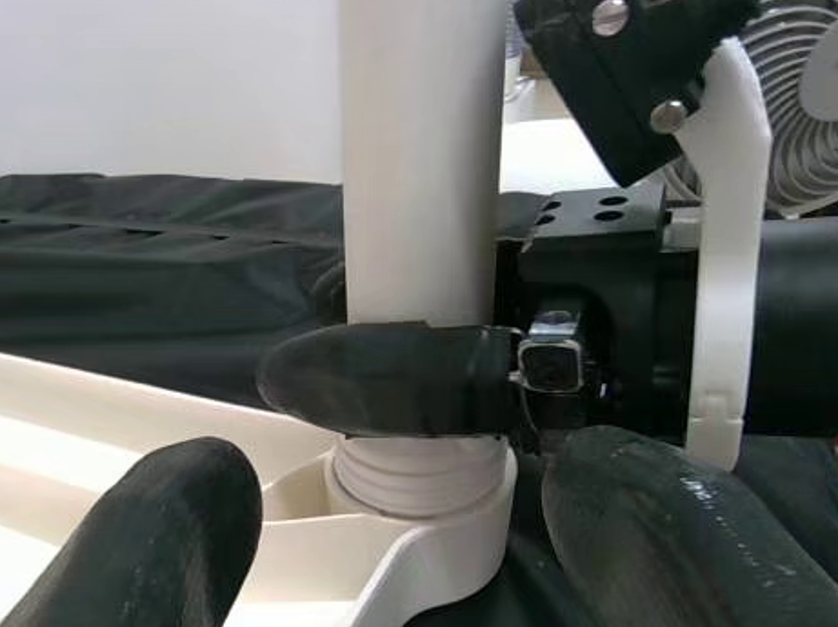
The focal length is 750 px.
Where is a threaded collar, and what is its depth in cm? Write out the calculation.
Location: (419, 480)
Endpoints: (337, 478), (502, 476)
Span in the image = √((502 - 337)² + (478 - 476)²) = 165 px
True span ≈ 4.4 cm
Distance from the camera = focal length × true span / span in the image = 750 × 4.4 / 165 = 20.0 cm
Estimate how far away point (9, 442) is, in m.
0.274
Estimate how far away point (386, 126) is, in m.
0.156
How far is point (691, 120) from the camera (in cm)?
12.6
